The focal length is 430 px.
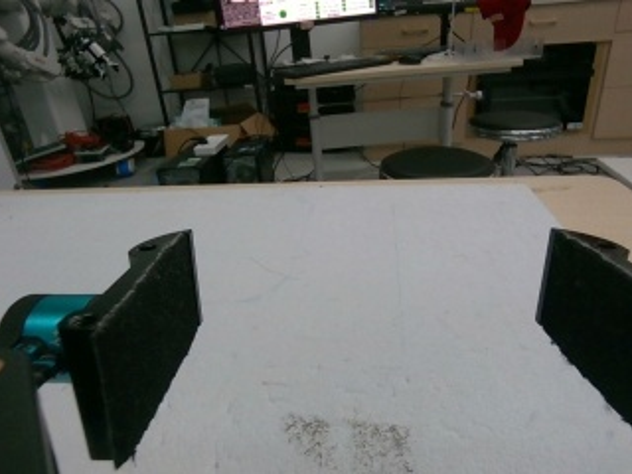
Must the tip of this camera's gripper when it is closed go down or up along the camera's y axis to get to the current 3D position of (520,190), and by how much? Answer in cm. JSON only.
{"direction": "up", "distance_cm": 5.2}

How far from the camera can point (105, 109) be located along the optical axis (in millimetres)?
3198

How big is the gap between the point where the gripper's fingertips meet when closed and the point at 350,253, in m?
0.203

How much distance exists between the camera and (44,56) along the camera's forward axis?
2.457 metres

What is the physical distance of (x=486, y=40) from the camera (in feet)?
5.057

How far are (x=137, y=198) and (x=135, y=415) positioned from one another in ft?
1.354

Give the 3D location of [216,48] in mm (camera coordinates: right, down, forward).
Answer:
(-717, -1362, 3095)

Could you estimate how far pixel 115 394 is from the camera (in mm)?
68

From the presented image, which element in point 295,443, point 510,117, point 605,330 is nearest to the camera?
point 605,330

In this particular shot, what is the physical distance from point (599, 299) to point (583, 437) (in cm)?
12.0

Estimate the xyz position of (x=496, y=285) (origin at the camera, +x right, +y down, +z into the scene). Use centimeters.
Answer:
(11.4, 3.0, 26.7)

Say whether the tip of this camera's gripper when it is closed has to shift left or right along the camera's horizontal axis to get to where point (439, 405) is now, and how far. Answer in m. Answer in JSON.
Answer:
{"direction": "right", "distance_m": 0.044}

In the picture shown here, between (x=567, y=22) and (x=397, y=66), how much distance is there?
1.259 m

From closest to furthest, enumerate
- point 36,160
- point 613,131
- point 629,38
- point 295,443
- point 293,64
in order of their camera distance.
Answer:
1. point 295,443
2. point 293,64
3. point 629,38
4. point 613,131
5. point 36,160

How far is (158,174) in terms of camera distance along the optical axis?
162.2cm

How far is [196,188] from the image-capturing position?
461mm

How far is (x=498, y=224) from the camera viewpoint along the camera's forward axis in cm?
34.2

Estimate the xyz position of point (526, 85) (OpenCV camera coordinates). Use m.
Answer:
(1.134, -0.814, 2.279)

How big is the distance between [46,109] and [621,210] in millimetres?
3051

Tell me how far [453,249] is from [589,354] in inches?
8.99

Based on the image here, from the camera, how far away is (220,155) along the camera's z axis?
1.754m

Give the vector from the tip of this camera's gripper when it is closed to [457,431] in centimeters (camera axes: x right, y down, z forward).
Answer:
(4.7, 7.2, 6.2)

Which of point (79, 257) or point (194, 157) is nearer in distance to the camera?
point (79, 257)

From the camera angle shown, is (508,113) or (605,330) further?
(508,113)

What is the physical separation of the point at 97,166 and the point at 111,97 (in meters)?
0.823

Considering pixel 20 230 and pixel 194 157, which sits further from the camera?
pixel 194 157

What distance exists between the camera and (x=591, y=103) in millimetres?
2246
